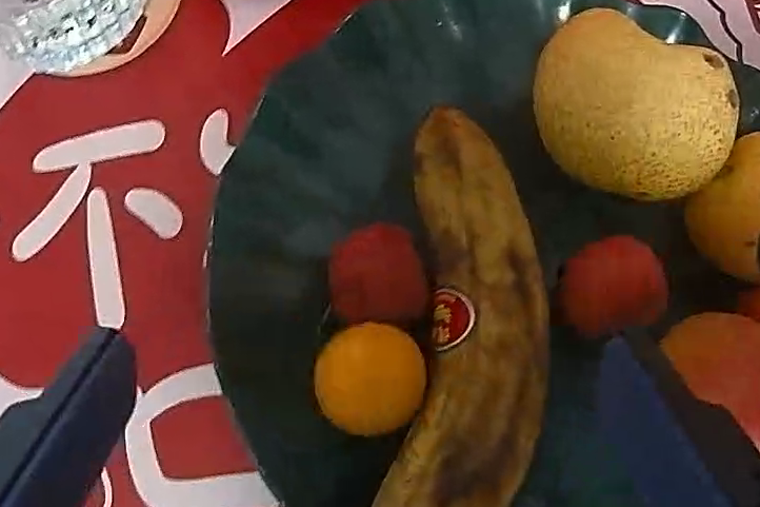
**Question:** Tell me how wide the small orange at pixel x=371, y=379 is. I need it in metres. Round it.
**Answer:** approx. 0.03 metres

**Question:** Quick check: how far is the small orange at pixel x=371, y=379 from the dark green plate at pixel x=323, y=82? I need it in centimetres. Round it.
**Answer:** approx. 11 centimetres

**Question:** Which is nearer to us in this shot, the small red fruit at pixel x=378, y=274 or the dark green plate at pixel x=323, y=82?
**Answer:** the small red fruit

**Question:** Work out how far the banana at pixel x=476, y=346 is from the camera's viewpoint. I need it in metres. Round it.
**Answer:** approx. 0.17 metres

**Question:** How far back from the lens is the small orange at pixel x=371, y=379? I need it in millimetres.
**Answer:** approx. 163 millimetres

